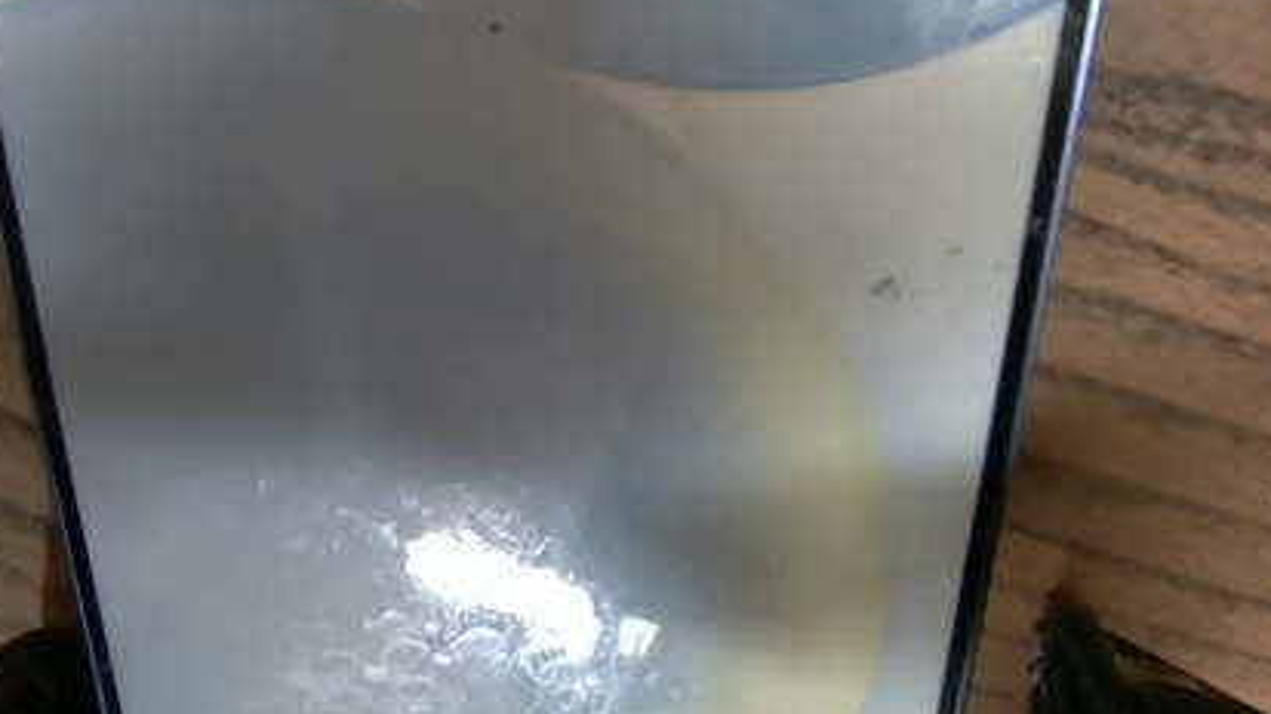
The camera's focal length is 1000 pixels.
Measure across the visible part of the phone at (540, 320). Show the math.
Real size ≈ 8.2 cm
Edge pixels: (20, 320), (1035, 320)
Size in pixels = 1035 - 20 = 1015 px
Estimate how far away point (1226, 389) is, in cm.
8.3
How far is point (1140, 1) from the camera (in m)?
0.072
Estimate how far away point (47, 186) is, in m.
0.076
